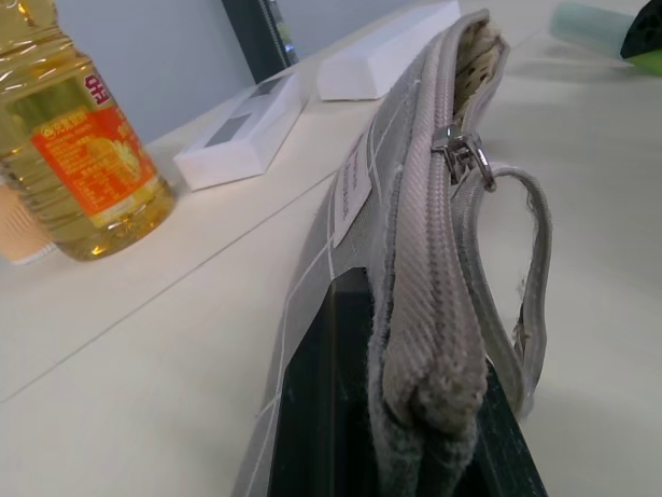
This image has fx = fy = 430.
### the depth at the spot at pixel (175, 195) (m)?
0.372 m.

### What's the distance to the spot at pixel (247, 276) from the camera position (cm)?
23.1 cm.

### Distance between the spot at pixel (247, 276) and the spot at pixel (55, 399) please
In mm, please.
108 mm.

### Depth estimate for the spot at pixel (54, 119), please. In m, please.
0.275 m.

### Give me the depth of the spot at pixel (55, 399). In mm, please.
202 mm.

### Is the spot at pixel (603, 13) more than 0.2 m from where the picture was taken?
Yep.

